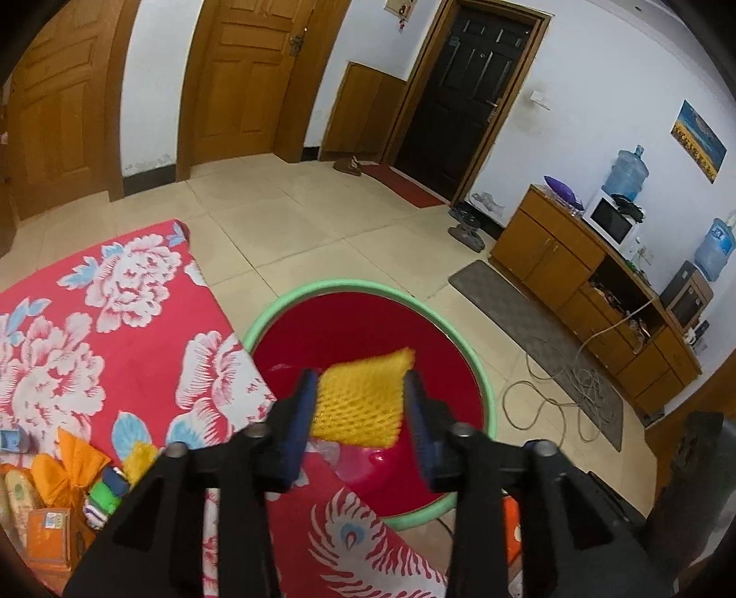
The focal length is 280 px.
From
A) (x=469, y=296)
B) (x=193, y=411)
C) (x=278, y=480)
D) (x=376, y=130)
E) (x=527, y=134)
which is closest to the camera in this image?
(x=278, y=480)

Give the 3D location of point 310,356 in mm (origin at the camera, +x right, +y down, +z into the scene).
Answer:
(-69, 66, 353)

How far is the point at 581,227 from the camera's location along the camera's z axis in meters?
1.162

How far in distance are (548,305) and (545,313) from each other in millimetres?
67

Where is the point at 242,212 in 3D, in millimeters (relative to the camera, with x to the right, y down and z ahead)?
(-625, -472, 1298)

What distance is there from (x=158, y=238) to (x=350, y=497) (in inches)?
12.43

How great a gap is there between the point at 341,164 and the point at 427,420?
228.1 cm

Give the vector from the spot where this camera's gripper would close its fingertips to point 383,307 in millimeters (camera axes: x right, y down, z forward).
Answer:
(21, -32, 187)

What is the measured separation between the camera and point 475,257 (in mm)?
1708

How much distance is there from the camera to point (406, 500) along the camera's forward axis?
0.216 metres

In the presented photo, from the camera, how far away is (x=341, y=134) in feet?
6.658

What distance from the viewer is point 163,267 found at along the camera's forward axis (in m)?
0.229

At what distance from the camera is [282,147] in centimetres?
190.8

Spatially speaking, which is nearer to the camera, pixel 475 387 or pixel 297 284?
pixel 475 387

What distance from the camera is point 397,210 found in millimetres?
1816

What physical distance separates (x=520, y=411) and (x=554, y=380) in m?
0.363

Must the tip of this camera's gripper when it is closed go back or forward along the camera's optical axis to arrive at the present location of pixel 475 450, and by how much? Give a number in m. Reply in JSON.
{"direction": "back", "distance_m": 0.063}

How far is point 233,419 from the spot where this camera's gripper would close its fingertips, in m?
0.103

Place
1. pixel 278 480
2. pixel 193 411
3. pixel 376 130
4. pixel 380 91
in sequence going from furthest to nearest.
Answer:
pixel 376 130
pixel 380 91
pixel 193 411
pixel 278 480

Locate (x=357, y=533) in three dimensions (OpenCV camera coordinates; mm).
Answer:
(-5, 143, 134)

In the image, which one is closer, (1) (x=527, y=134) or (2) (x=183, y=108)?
(2) (x=183, y=108)

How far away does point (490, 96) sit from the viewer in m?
1.708

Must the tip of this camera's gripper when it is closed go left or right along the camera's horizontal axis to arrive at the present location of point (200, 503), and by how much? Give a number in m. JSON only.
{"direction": "left", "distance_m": 0.048}

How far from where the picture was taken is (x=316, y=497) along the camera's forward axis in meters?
0.146

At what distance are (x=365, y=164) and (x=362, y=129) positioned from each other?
352 mm

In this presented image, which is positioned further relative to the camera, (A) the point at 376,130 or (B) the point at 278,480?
(A) the point at 376,130

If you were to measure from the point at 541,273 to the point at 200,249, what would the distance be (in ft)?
5.849
